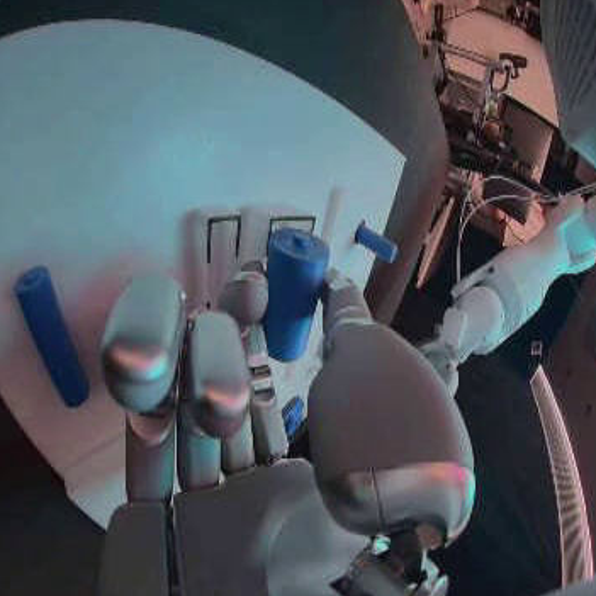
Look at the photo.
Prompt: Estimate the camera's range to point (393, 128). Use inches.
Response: 8.6

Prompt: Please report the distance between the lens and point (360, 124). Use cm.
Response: 17.4

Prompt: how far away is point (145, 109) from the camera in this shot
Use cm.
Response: 6.7

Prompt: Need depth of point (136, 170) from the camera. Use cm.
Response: 7.5

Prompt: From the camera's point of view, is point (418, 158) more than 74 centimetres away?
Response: Nope

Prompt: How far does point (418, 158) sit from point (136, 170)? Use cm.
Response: 38.4

